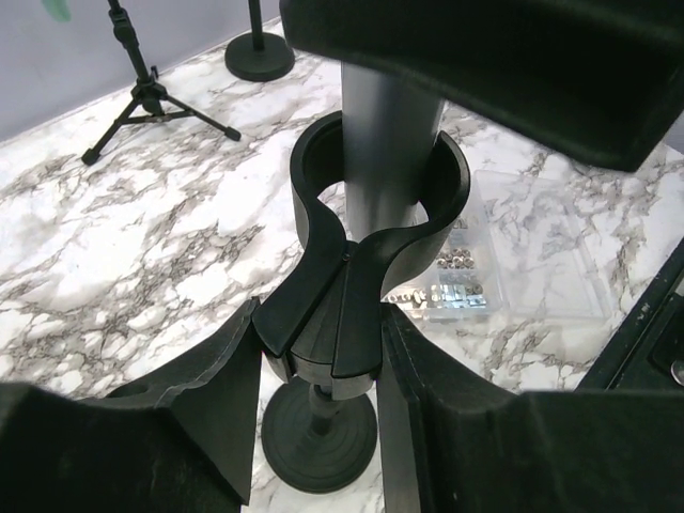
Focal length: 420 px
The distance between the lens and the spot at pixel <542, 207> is 55.8 cm.
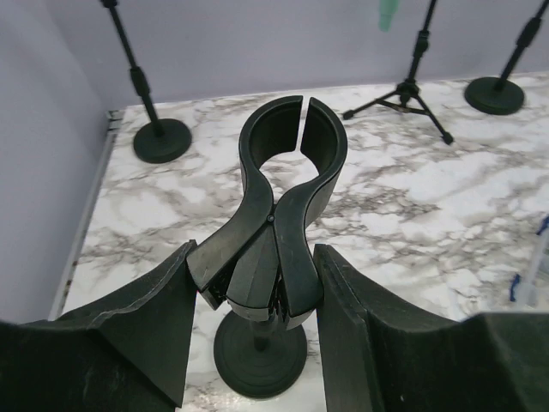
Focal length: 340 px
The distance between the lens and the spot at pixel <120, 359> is 6.5 cm.
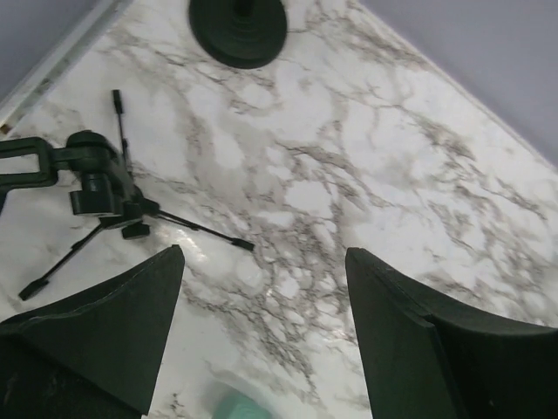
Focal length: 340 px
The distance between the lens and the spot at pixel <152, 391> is 11.2 cm.
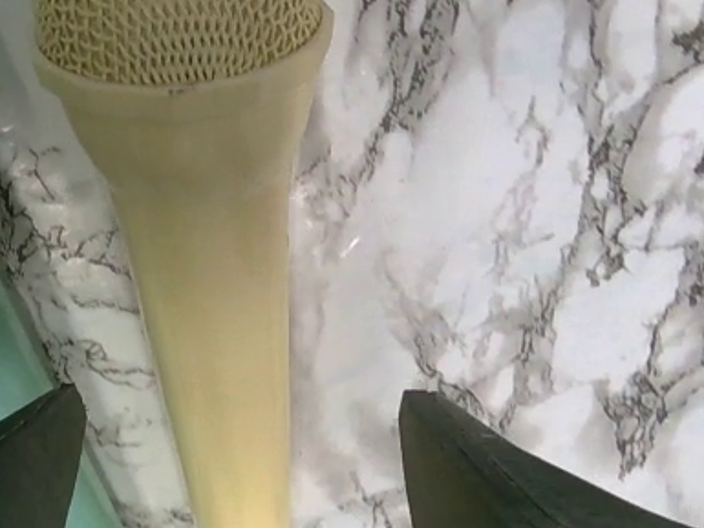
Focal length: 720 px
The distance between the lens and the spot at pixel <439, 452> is 11.4 cm.
